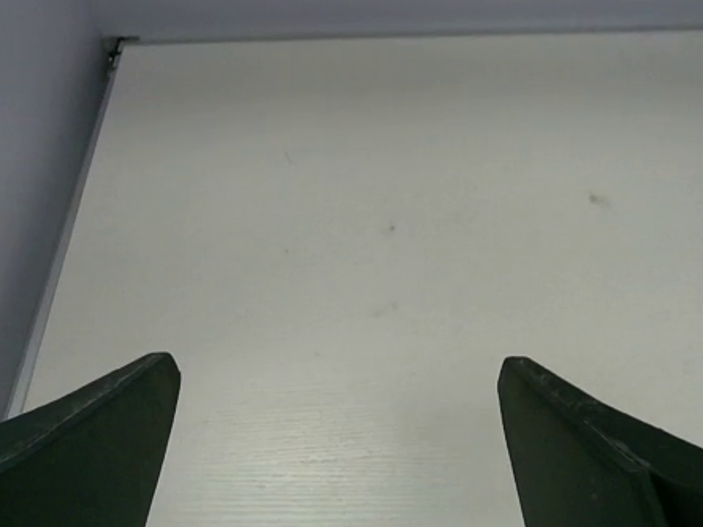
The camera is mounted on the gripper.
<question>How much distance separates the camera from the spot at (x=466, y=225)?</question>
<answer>55.1cm.</answer>
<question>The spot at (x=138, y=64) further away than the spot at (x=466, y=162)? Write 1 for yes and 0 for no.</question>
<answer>1</answer>
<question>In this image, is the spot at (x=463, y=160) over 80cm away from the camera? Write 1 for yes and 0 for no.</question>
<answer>0</answer>
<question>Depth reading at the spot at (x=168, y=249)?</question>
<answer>54.3cm.</answer>
